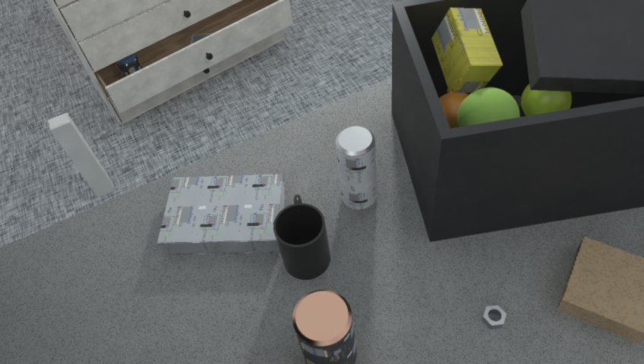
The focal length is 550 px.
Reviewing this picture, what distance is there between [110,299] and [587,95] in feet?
2.67

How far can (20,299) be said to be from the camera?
792 millimetres

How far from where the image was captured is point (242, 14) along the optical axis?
95.32 inches

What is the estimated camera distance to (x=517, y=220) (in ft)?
2.52

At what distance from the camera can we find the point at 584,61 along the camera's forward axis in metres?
0.69

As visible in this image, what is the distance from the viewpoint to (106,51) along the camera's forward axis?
6.677 ft

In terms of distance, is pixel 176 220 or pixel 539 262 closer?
pixel 539 262

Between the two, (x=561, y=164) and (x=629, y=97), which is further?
(x=629, y=97)

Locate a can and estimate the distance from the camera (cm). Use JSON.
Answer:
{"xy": [325, 328], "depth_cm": 59.4}

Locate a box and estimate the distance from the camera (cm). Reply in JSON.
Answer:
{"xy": [465, 50], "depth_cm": 70.1}

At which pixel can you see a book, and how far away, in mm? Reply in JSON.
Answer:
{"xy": [222, 214], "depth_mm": 806}

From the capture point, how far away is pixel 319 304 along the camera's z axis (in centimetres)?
61.1

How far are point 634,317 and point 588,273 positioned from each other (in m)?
0.07

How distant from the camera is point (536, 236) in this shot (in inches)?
30.46

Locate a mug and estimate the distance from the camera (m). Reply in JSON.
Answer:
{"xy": [300, 231], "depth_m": 0.787}

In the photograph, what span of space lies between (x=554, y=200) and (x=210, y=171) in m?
0.52

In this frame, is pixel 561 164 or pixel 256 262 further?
pixel 256 262

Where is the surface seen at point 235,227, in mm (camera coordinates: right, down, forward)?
(-123, 66, 790)

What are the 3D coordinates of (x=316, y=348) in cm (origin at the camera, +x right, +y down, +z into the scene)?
(-0.6, 17.9, 59.4)

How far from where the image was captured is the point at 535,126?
614mm

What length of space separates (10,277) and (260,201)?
0.39 metres
